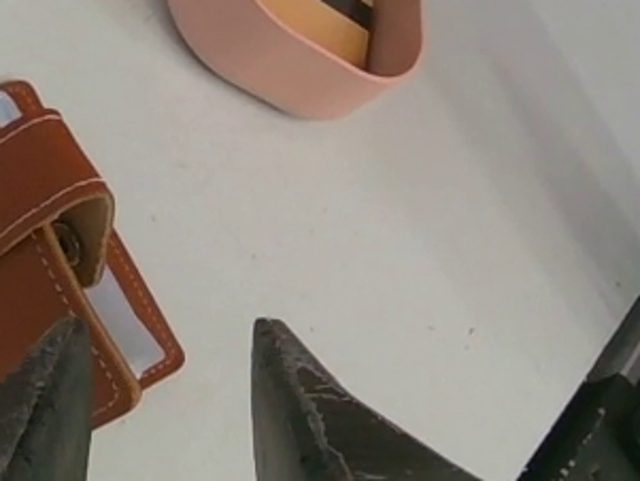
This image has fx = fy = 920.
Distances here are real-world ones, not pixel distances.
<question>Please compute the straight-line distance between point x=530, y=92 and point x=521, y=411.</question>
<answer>Approx. 186 mm.</answer>
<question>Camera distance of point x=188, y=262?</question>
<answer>Approx. 303 mm.</answer>
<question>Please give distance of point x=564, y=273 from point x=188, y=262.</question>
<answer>Approx. 225 mm.</answer>
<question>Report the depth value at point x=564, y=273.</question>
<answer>Approx. 462 mm.</answer>
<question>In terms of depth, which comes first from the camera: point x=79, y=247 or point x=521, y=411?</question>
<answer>Point x=79, y=247.</answer>
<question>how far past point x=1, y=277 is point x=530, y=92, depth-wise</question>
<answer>Approx. 311 mm.</answer>
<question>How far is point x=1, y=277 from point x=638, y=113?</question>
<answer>Approx. 476 mm.</answer>
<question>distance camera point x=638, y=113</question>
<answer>Approx. 585 mm.</answer>
